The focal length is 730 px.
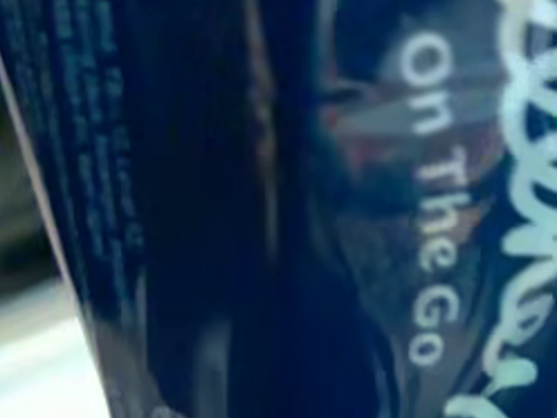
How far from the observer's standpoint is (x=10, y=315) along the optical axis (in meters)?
0.494

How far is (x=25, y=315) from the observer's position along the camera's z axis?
0.495 metres

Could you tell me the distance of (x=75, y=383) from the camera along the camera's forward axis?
0.499 m

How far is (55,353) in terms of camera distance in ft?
1.614
